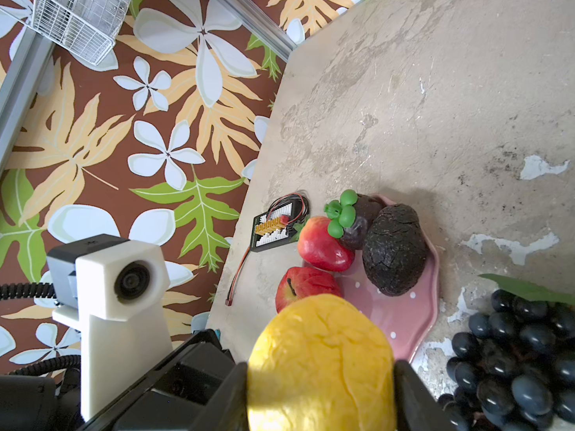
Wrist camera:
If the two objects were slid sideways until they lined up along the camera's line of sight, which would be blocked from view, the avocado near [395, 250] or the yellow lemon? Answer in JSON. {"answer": "the avocado"}
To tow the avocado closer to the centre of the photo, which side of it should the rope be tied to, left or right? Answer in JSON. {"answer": "left"}
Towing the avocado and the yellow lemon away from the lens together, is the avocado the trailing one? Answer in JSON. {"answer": "no"}
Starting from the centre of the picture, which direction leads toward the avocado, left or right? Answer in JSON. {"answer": "right"}
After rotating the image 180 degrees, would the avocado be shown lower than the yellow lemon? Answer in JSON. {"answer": "yes"}
